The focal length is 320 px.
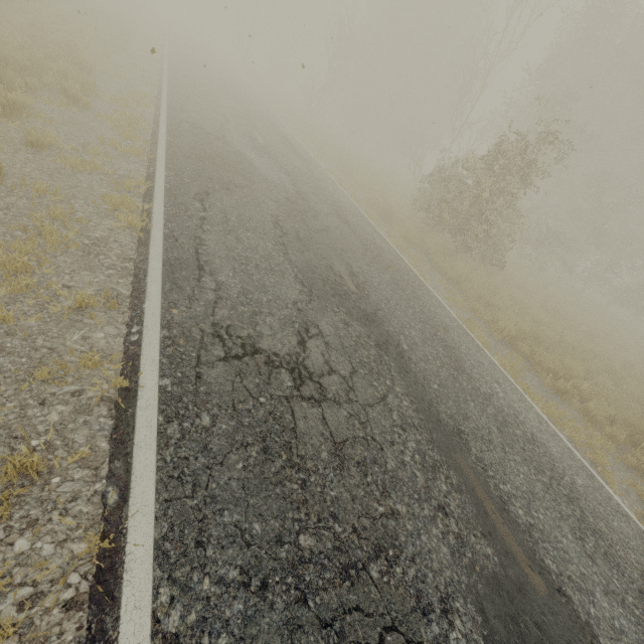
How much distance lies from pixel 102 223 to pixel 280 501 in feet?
15.5

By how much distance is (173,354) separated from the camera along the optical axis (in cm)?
349

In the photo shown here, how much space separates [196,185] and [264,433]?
6042 millimetres

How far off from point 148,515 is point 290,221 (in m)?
6.75

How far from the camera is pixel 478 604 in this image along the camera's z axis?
113 inches

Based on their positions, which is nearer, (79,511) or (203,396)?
(79,511)

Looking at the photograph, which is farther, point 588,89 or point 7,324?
point 588,89

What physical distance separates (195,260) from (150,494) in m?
3.45

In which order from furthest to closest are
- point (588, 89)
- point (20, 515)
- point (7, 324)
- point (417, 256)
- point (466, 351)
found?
point (588, 89) → point (417, 256) → point (466, 351) → point (7, 324) → point (20, 515)

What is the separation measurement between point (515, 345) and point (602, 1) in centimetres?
2617

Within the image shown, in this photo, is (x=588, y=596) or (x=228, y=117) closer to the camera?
(x=588, y=596)

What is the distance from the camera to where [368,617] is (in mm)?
2438

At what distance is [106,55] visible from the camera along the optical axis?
12.5 meters

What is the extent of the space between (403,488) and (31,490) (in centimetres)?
319

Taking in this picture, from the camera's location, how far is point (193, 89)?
1538cm

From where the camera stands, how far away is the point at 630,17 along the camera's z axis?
18.4 metres

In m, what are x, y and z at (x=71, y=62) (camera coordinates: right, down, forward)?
(-7.62, -7.90, 9.81)

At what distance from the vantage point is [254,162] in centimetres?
1039

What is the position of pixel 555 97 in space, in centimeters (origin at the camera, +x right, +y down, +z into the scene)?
(1264, -1215, 1739)

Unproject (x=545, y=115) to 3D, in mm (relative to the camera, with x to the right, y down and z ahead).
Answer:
(12168, -11238, 17500)

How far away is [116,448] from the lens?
8.70ft

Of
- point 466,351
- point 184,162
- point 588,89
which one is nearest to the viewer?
point 466,351

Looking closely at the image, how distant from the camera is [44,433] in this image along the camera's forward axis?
2.56 metres
